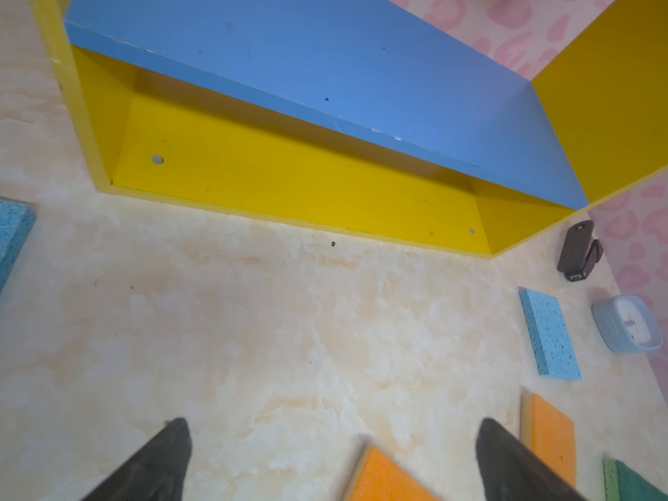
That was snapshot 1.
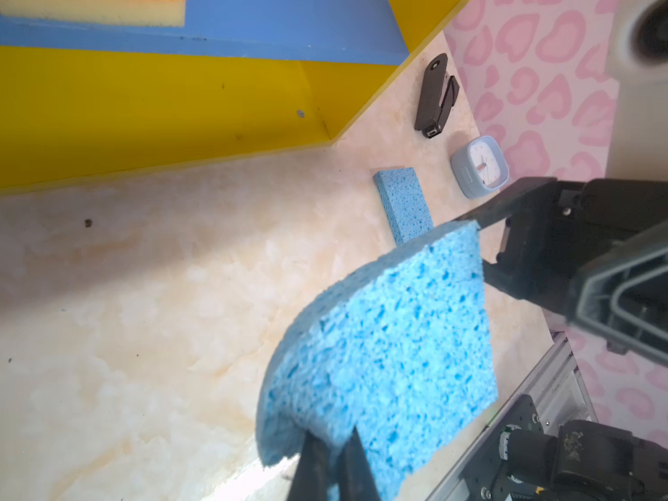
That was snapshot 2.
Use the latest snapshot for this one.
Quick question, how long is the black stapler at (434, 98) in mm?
Roughly 145 millimetres.
